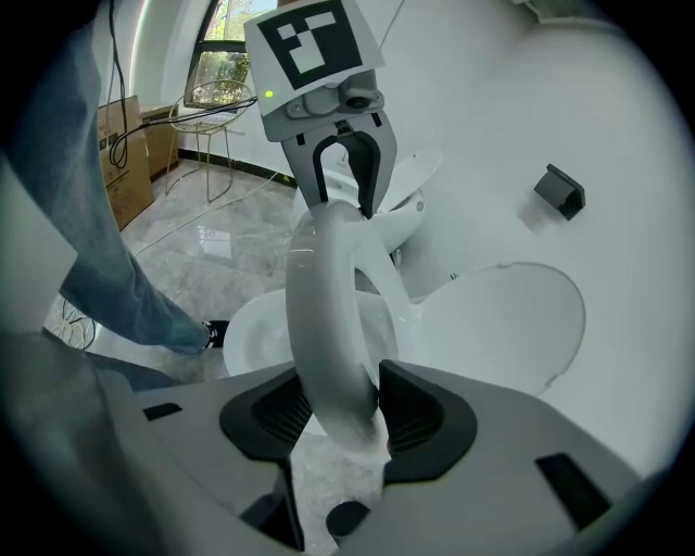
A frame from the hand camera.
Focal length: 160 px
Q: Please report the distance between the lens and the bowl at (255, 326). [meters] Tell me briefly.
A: Maybe 0.300 meters.
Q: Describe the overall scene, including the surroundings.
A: The room has white walls and a shiny grey floor, with white toilet fixtures beside the wall. Grippers hold a smooth white curved piece in the middle, and a person's denim-clad leg is on the left. Cardboard boxes, a thin metal-framed chair and a window with greenery outside are in the background.
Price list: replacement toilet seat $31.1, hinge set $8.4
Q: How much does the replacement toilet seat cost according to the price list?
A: $31.1
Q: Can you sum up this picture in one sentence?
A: A fisheye view shows two grippers holding a glossy white curved piece above white toilet fixtures, with a person in jeans standing to the left.
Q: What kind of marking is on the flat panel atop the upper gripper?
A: A black-and-white blocky square marker
